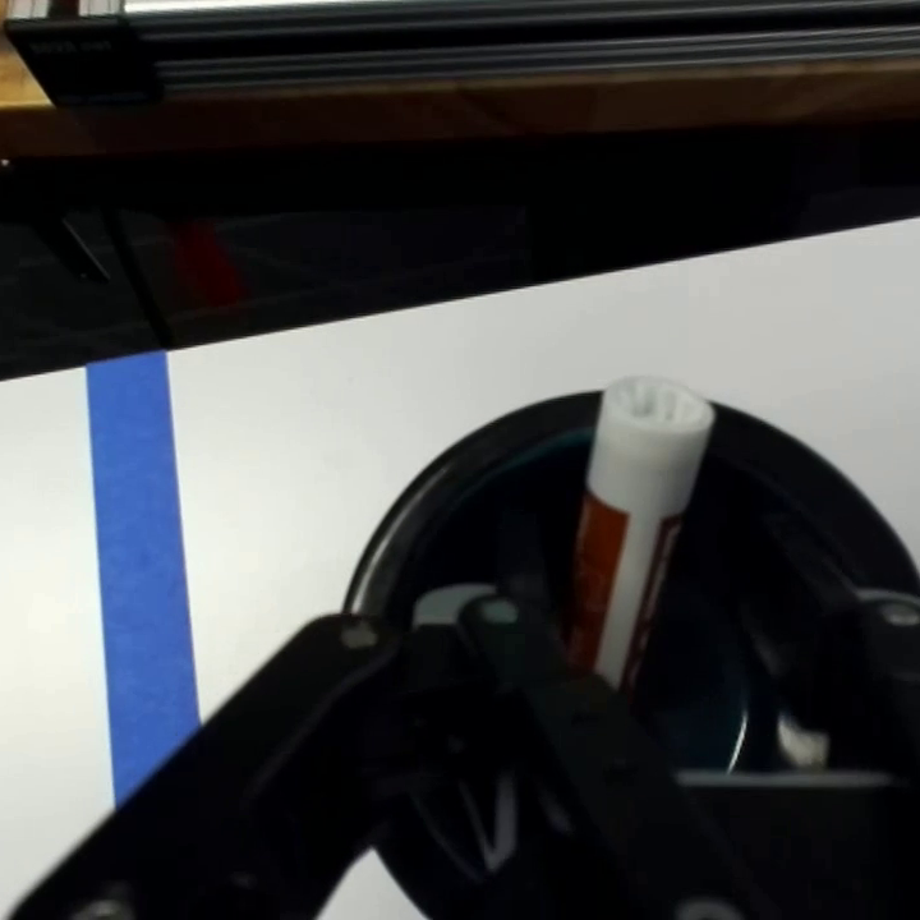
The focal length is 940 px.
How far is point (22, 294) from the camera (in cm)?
112.7
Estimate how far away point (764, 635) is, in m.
0.159
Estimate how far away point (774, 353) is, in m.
0.271
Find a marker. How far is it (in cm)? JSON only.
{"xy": [630, 537], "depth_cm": 16.3}
